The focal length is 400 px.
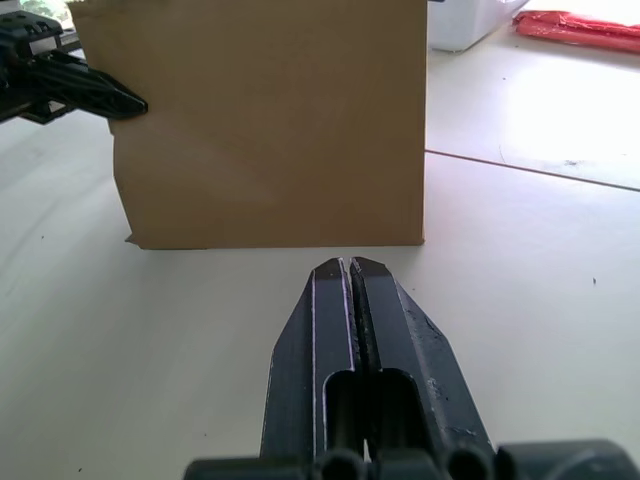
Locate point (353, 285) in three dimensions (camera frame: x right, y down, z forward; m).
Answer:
(0.008, 0.010, 0.083)

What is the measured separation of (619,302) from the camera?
20.6 cm

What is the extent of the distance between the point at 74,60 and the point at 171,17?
0.253 ft

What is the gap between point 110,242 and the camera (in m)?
0.298

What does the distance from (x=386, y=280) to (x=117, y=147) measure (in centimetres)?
23.4

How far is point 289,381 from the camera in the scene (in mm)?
62

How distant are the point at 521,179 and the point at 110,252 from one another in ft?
0.996

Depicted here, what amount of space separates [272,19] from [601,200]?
233 millimetres

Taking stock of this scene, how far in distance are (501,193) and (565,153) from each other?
69 mm

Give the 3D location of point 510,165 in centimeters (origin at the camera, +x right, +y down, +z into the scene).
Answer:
(14.5, -5.5, 29.2)

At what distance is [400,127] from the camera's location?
0.706 feet

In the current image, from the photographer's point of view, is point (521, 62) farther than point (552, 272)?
Yes

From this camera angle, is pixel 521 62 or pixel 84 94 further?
pixel 521 62

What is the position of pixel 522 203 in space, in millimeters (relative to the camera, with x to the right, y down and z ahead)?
(139, -24, 264)

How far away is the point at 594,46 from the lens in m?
0.399

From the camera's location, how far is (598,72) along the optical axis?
367 millimetres

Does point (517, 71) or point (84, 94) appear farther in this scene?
point (517, 71)

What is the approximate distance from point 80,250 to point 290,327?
0.933 feet

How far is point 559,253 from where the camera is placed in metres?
0.233

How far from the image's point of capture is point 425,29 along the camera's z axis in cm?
18.6

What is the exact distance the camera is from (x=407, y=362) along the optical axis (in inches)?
2.43
